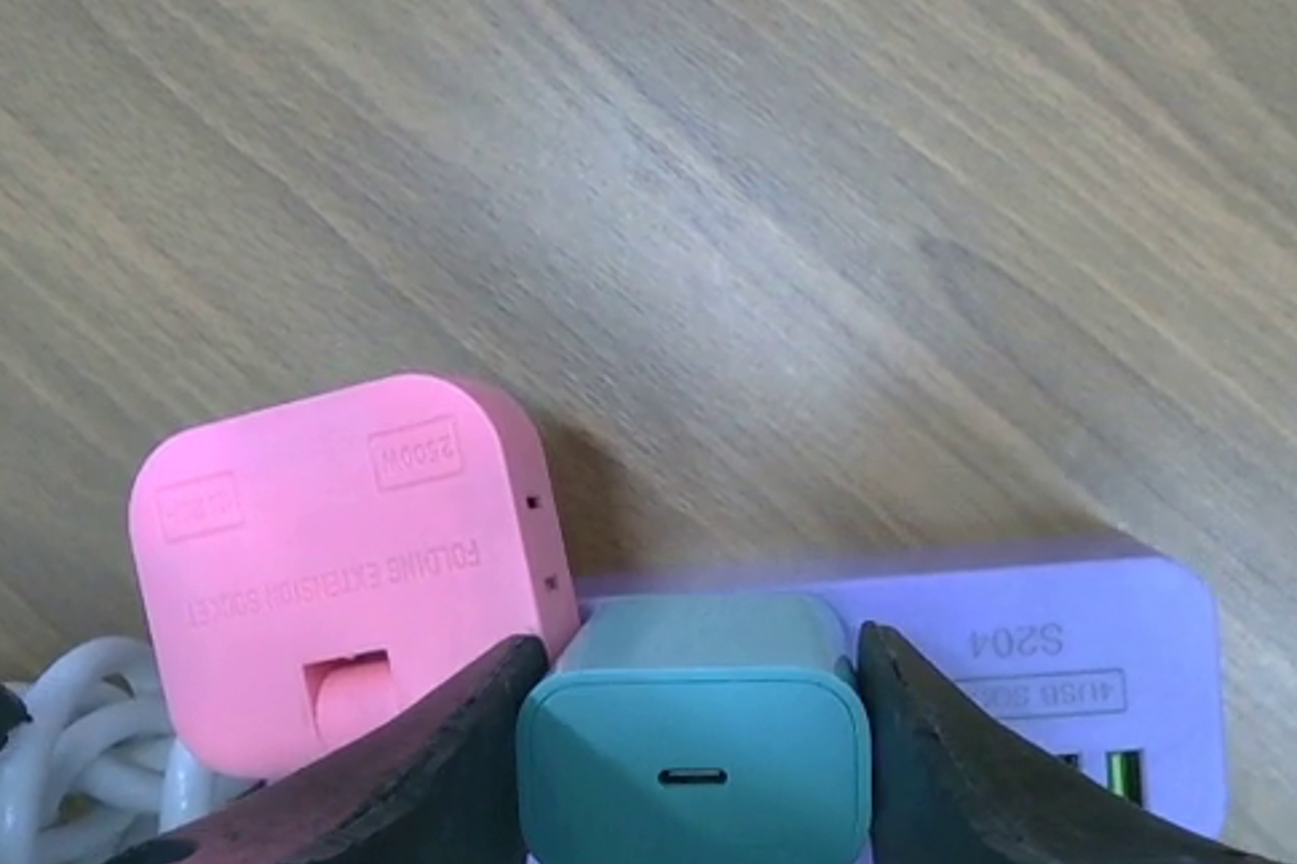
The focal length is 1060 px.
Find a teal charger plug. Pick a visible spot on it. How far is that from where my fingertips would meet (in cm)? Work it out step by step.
Where the fingertips would meet: pixel (701, 655), depth ≈ 14.9 cm
Teal charger plug: pixel (693, 736), depth ≈ 12.0 cm
Ahead = object depth − fingertip depth = 12.0 − 14.9 = -2.9 cm
Right of the fingertips ≈ 0.0 cm
Down from the fingertips ≈ 0.6 cm
Straight-line distance = √(ahead² + right² + down²) = √((-2.9)² + 0.0² + 0.6²) = 3.0 cm
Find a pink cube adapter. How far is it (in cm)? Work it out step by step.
Pixel: (338, 544)
Opposite edges: (149, 624), (556, 518)
Span in the image = √((556 − 149)² + (624 − 518)²) = 421 px
Physical span ≈ 6.7 cm
Distance from the camera = focal length × physical span ÷ span in the image = 1060 × 6.7 ÷ 421 = 16.9 cm
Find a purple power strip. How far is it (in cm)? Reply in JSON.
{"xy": [1081, 637], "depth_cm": 16.0}
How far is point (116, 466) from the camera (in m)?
0.215
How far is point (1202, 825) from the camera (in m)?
0.158
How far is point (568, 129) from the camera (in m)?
0.195
